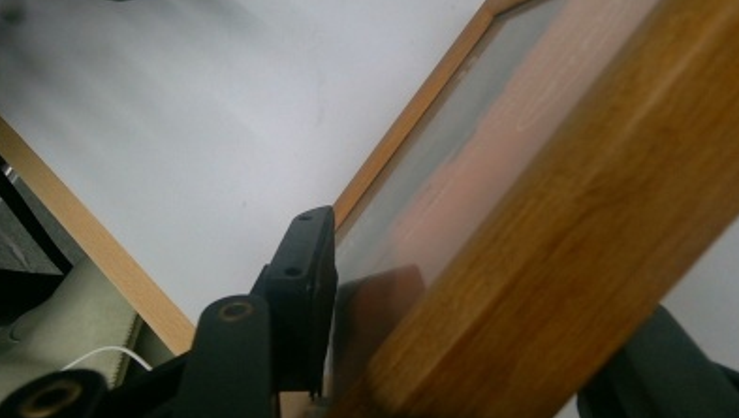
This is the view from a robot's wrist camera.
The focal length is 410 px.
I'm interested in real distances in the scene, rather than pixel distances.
The Euclidean distance from the point at [360, 170] to the point at [155, 57] measures 4.8 inches.
The point at [72, 360] sits 10.8 inches from the camera.
The scene depth at the point at [360, 170] is 6.8 inches.
Measured from the camera, the closer of the point at [72, 326] and the point at [155, 57] is the point at [155, 57].
From the camera's viewpoint, the farther of the point at [717, 289] and the point at [175, 260] is the point at [175, 260].
Straight-line distance, the point at [72, 326] to the point at [301, 27]: 10.6 inches.
Along the camera's viewing axis, the point at [301, 27] is 7.2 inches out.
Straight-line distance, the point at [175, 260] to the point at [717, 289]: 8.6 inches.
